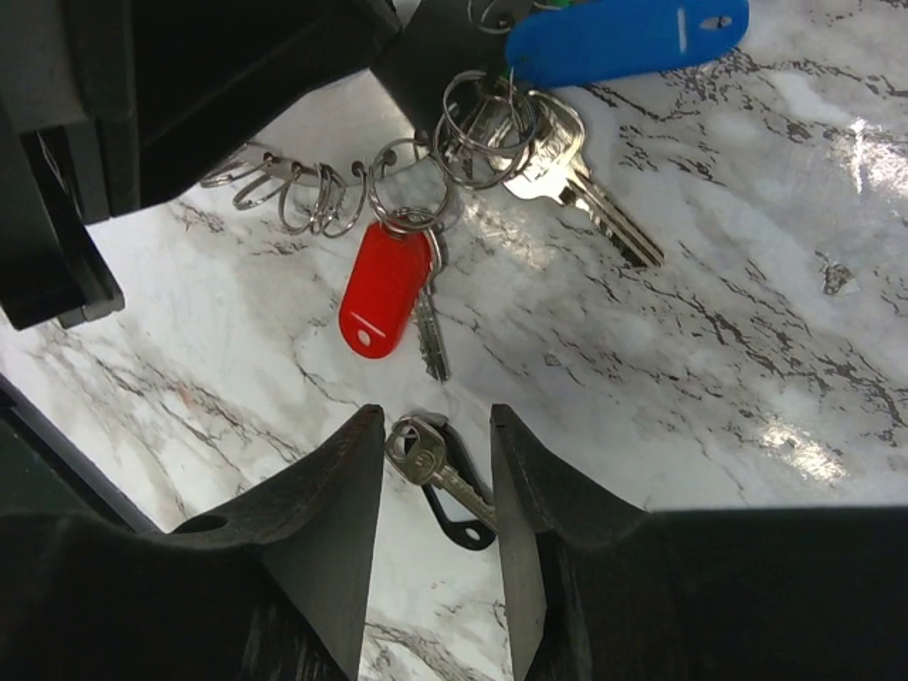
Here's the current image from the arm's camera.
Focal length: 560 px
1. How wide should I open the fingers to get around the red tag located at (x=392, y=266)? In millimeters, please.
Approximately 20mm
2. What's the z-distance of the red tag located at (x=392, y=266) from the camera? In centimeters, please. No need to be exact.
Approximately 16cm
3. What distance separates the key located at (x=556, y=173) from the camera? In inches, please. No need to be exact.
Approximately 6in
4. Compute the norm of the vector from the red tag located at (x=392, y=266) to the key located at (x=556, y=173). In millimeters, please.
Approximately 52mm
